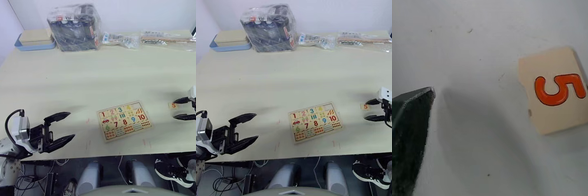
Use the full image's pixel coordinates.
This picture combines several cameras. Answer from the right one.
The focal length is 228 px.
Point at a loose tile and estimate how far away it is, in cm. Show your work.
Location: (556, 90)
Opposite edges: (544, 50), (566, 128)
Apparent size = sqrt((566 - 544)**2 + (128 - 50)**2) = 81 px
Actual size ~ 3.7 cm
Depth = focal length * actual size / apparent size = 228 * 3.7 / 81 = 10.4 cm
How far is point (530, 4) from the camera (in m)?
0.118
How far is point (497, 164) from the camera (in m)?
0.098
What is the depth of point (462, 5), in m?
0.121
